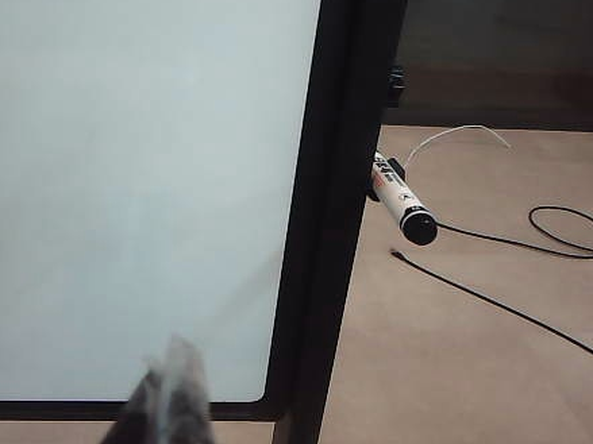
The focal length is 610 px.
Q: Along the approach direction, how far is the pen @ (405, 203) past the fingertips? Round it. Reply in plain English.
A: Roughly 6 inches ahead of the tips.
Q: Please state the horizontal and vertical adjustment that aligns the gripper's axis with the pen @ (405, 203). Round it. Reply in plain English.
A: Shift 4 inches to the right and 4 inches down.
